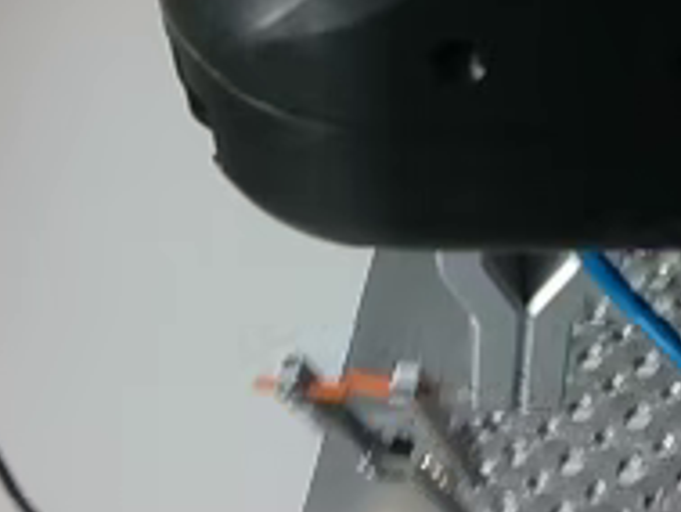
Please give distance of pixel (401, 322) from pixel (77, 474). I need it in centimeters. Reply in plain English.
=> Taking depth into account, pixel (401, 322) and pixel (77, 474) are 15 centimeters apart.
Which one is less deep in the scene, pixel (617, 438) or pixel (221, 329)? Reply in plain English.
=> Between pixel (221, 329) and pixel (617, 438), the nearer to the camera turns out to be pixel (617, 438).
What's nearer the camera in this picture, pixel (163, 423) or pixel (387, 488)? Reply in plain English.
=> Of pixel (163, 423) and pixel (387, 488), the camera is closer to pixel (387, 488).
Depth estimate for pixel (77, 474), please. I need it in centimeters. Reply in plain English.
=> Pixel (77, 474) appears at a camera distance of 45 centimeters.
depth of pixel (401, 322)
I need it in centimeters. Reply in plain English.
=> The range from the camera to pixel (401, 322) is 41 centimeters.
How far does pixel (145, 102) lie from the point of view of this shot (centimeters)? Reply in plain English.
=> The depth of pixel (145, 102) is 54 centimeters.
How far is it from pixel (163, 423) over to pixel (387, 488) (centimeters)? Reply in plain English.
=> The distance of pixel (163, 423) from pixel (387, 488) is about 11 centimeters.
